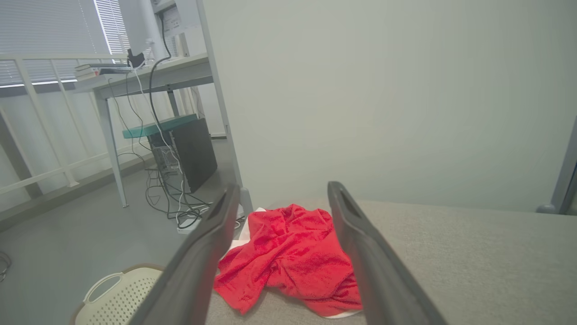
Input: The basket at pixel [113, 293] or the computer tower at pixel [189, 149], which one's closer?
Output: basket
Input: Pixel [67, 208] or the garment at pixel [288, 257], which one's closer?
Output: garment at pixel [288, 257]
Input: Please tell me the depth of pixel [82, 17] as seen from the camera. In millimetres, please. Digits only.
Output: 1657
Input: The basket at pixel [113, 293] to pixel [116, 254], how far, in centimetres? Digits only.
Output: 53.1
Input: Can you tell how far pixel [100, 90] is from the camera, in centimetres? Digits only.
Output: 107.3
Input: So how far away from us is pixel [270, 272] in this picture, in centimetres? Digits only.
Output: 27.6
